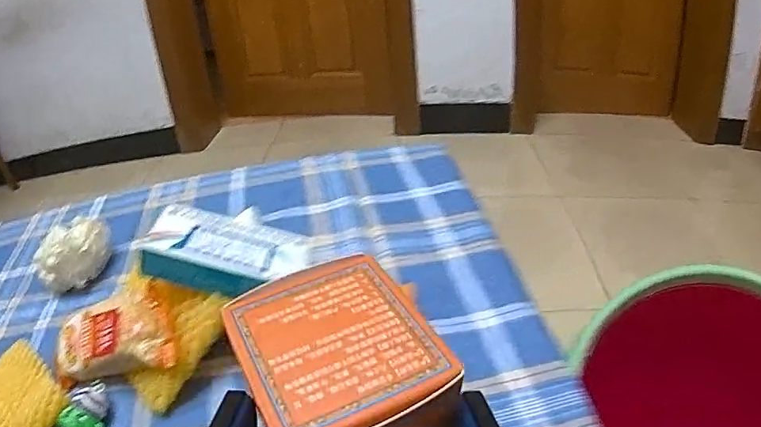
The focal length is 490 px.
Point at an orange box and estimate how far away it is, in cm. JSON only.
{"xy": [351, 381], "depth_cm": 10.3}
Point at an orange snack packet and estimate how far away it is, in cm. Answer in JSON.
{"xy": [119, 335], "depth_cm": 23.9}
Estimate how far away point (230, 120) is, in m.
2.142
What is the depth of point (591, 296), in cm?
106.1
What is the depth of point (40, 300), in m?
0.334
